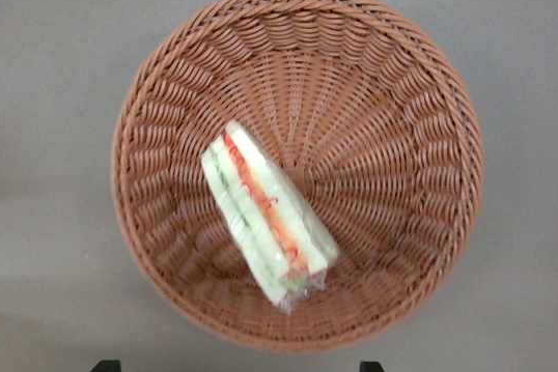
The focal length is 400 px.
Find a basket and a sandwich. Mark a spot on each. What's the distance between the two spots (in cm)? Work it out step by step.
Basket: at (395, 140), depth: about 34.2 cm
Sandwich: at (266, 228), depth: about 27.9 cm
Gap across the image: about 13.3 cm
Depth gap = 34.2 - 27.9 = 6.3 cm
Distance = sqrt(gap across the image^2 + depth gap^2) = sqrt(13.3^2 + 6.3^2) = 14.7 cm
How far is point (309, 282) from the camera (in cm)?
26.8
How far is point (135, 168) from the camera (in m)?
0.33
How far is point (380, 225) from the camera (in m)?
0.37
